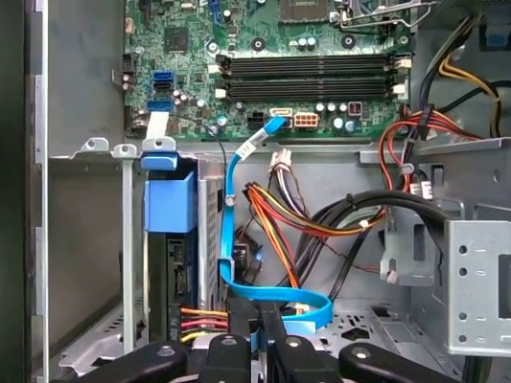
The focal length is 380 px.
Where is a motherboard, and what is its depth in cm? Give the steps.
Position in the image: (243, 35)
Opposite edges: (125, 37), (410, 37)
Apparent span = 410 − 125 = 285 px
Physical span ≈ 24.3 cm
Depth = focal length × physical span ÷ apparent span = 380 × 24.3 ÷ 285 = 32.4 cm
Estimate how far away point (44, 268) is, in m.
0.19
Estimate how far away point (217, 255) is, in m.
0.24
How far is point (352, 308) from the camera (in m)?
0.32
